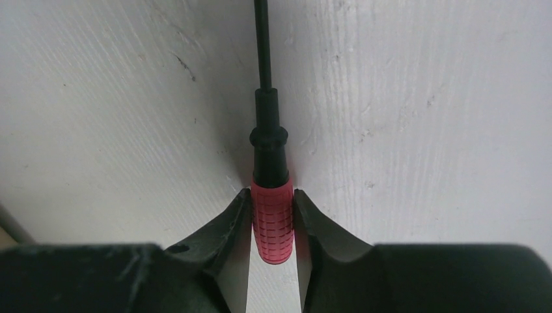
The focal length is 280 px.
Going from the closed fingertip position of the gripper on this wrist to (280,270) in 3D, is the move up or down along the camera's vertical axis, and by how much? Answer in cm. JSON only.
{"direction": "down", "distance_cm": 6.7}

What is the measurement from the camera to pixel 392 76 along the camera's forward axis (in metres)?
0.116

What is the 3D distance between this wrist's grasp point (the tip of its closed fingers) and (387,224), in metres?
0.082

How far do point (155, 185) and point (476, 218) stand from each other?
0.641 ft

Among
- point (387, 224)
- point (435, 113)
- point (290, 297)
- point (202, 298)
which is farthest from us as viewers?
point (290, 297)

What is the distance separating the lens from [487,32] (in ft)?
0.348

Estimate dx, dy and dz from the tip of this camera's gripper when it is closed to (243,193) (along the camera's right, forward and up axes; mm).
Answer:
(-14, -20, 1)

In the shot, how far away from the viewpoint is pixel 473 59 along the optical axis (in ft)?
0.368

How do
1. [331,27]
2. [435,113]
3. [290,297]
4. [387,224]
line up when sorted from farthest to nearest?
[290,297]
[387,224]
[435,113]
[331,27]

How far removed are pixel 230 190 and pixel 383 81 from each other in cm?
9.4

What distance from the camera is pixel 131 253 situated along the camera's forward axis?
32 mm

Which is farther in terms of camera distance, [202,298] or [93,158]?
[93,158]

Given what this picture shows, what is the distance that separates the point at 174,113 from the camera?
124 millimetres

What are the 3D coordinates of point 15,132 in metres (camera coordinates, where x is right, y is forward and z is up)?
(-0.118, 0.127, 0.011)

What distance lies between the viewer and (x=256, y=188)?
126 millimetres

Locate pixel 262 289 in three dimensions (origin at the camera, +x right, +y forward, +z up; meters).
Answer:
(-0.010, 0.225, -0.107)

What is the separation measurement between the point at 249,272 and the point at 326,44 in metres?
0.168

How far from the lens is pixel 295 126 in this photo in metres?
0.129

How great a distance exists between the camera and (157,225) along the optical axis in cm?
17.1

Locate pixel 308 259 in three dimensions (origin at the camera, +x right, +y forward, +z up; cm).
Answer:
(1.0, 8.1, -3.0)

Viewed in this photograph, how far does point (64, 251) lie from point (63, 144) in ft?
0.413

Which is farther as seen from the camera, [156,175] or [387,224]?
[387,224]

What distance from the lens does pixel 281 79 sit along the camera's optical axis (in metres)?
0.115

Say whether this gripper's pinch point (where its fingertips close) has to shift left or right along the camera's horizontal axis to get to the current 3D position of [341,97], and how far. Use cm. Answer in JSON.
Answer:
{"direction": "right", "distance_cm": 3.0}

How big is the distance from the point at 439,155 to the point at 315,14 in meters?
0.096

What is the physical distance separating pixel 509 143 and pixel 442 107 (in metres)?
0.047
